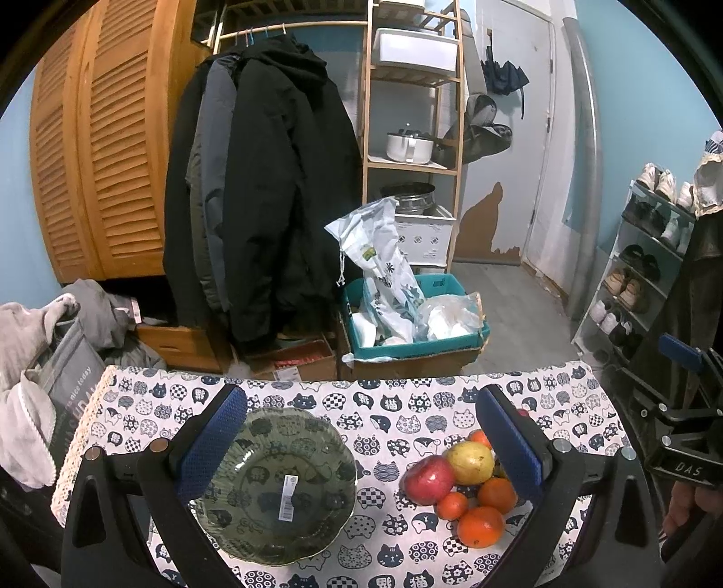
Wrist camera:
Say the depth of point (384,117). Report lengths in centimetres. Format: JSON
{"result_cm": 85.6}
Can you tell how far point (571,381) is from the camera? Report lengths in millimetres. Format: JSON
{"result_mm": 466}
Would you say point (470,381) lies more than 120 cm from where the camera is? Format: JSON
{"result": false}
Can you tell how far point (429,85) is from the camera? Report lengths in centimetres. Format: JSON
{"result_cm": 73.6}
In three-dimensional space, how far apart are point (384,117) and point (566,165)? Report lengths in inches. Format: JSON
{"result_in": 49.9}
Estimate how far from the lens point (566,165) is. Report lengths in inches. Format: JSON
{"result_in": 47.7}
